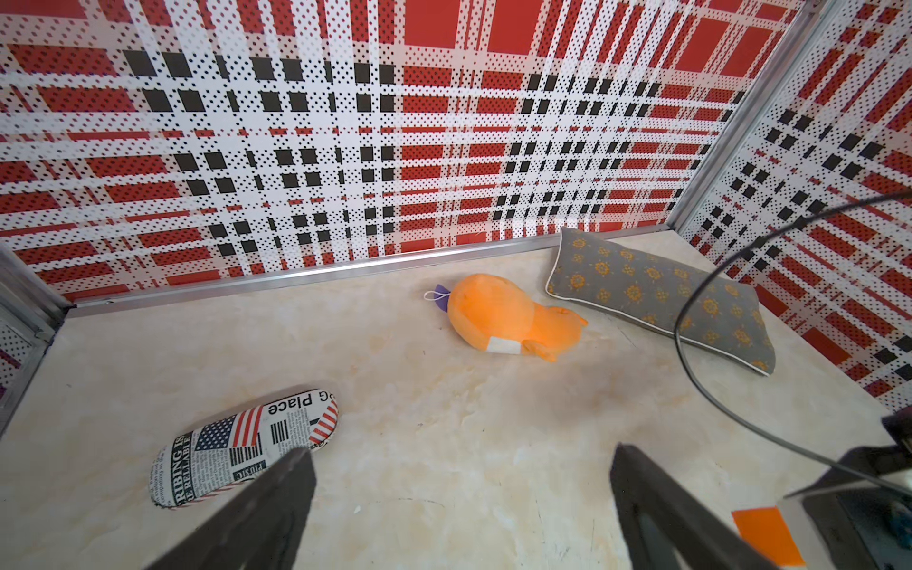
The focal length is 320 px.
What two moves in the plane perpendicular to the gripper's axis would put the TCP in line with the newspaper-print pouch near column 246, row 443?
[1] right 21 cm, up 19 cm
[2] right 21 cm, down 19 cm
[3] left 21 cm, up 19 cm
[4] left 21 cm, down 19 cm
4
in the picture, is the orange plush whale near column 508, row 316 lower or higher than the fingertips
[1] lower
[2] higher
2
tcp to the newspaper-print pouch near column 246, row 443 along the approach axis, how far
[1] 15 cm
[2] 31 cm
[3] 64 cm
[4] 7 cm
1
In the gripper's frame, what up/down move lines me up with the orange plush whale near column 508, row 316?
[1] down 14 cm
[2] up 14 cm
1
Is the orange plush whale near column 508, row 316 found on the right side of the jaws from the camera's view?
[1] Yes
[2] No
1
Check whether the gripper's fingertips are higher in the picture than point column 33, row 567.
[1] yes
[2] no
1
